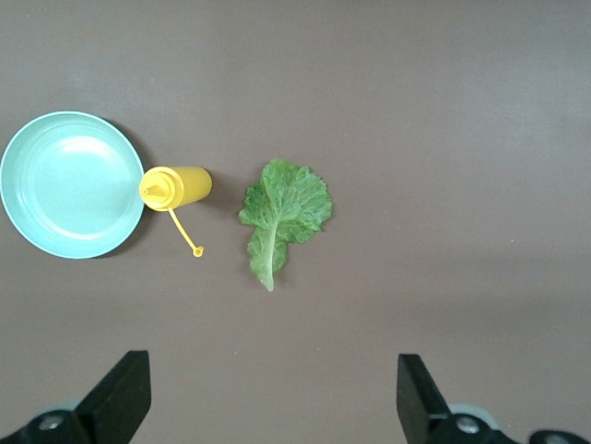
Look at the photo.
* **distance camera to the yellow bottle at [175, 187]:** 44.4 cm.
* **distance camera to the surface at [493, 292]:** 59.5 cm.
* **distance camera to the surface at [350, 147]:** 57.2 cm.
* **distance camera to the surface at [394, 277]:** 59.7 cm.
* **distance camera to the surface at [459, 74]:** 55.1 cm.
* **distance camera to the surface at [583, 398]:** 61.3 cm.
